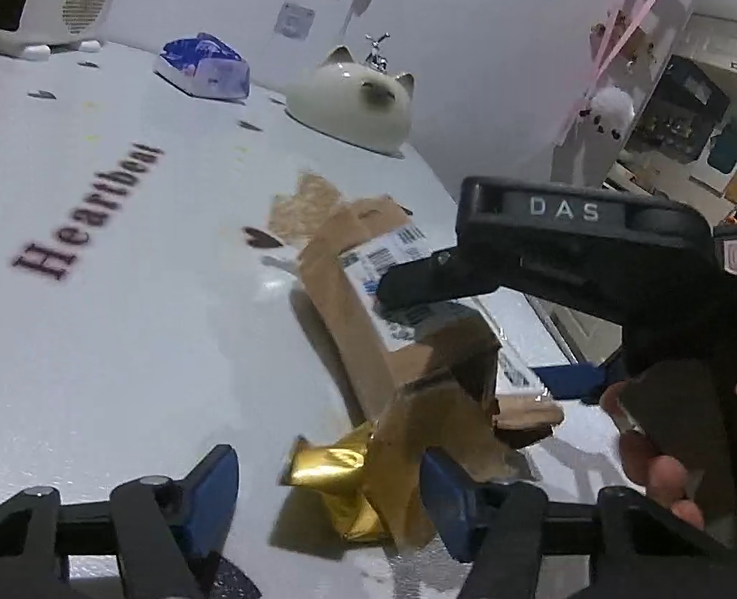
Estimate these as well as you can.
Query: The spot at pixel (280,21) and the spot at pixel (555,349): which one is nearer to the camera?
Result: The spot at pixel (555,349)
Query: Give the pixel coordinates of a crumpled gold foil wrapper.
Result: (343,480)
